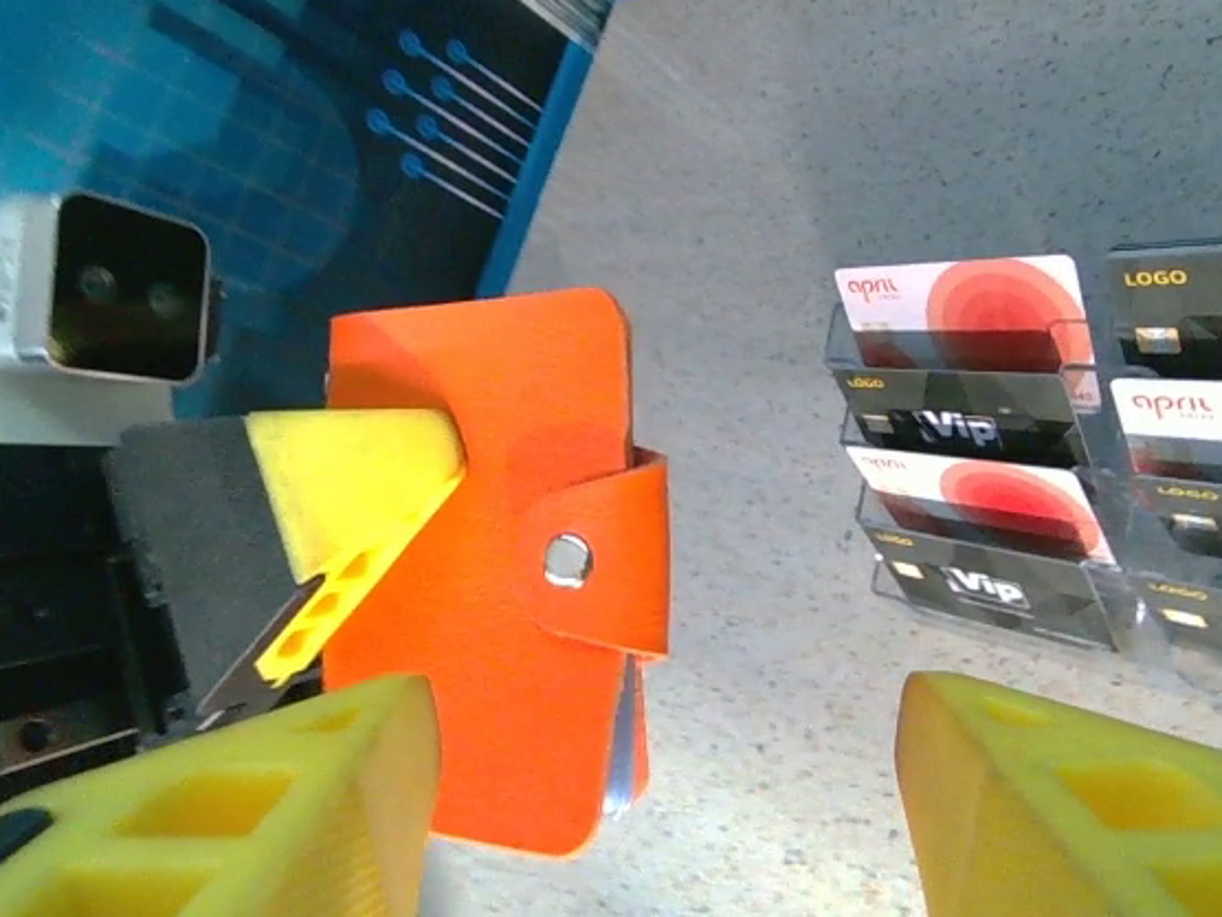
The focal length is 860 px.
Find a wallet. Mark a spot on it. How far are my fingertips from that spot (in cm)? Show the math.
Where the fingertips would meet: pixel (666, 717), depth: about 9.3 cm
Wallet: pixel (526, 599), depth: about 16.1 cm
Forward = object depth - fingertip depth = 16.1 - 9.3 = 6.8 cm
Right of the fingertips: about -2.5 cm
Down from the fingertips: about 0.3 cm
Straight-line distance = sqrt(forward^2 + right^2 + down^2) = sqrt(6.8^2 + (-2.5)^2 + 0.3^2) = 7.3 cm
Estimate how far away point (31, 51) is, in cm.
55.5
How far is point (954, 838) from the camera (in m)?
0.077
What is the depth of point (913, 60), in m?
0.474
